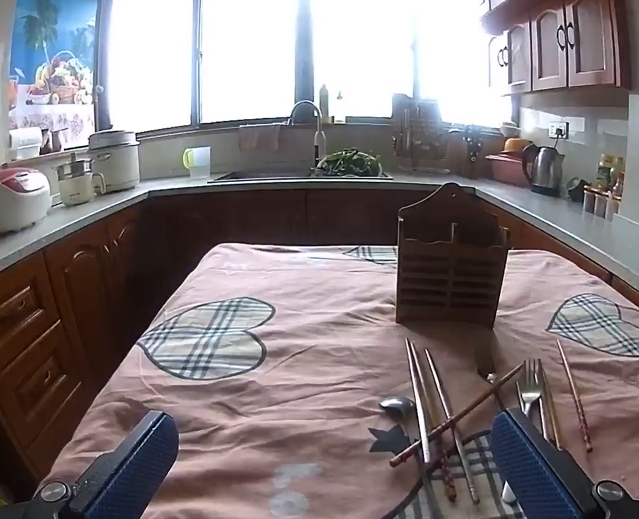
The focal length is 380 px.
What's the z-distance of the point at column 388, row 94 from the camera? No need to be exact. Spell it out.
two hundred twelve centimetres

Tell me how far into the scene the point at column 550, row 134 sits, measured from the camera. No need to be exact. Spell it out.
one hundred seventy centimetres

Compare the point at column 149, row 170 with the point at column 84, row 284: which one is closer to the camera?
the point at column 84, row 284

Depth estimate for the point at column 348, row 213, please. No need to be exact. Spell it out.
one hundred fifty-eight centimetres

